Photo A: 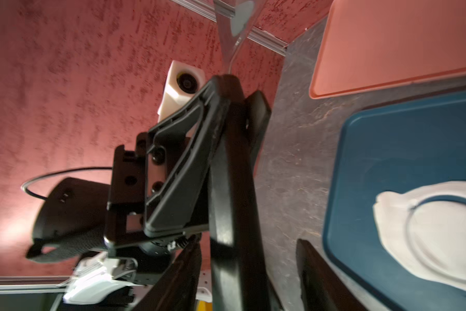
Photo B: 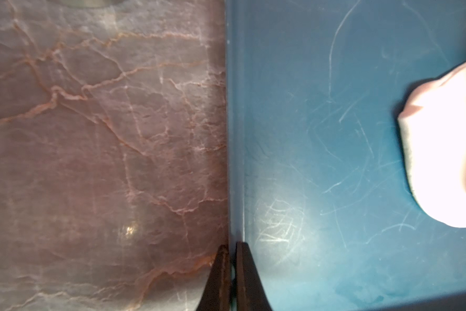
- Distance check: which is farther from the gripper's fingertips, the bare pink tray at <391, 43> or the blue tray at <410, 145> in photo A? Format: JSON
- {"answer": "bare pink tray"}
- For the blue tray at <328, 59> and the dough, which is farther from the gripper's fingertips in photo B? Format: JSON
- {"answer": "dough"}
